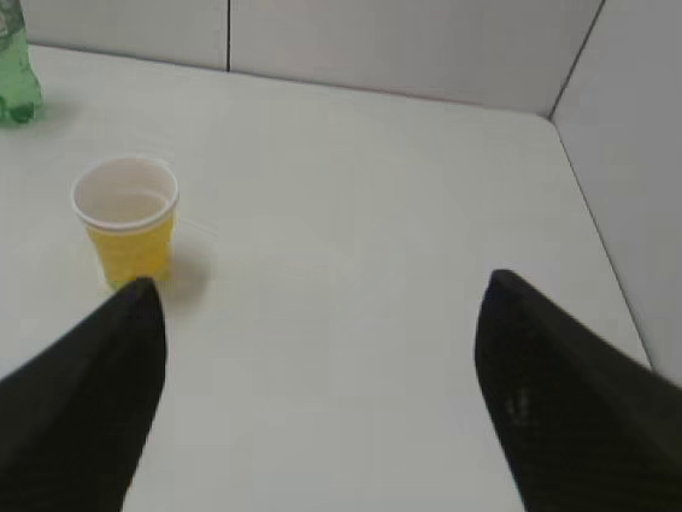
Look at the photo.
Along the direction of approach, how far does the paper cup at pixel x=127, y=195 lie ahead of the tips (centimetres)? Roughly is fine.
The paper cup at pixel x=127, y=195: 31 centimetres.

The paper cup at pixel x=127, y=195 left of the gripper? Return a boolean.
True

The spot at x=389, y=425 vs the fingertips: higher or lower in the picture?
The spot at x=389, y=425 is lower in the picture.

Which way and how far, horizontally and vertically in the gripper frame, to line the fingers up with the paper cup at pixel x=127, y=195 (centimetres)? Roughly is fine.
Go 14 centimetres left and 11 centimetres down.

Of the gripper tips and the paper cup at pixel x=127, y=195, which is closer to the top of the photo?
The paper cup at pixel x=127, y=195 is nearer the top of the photo than the gripper tips.

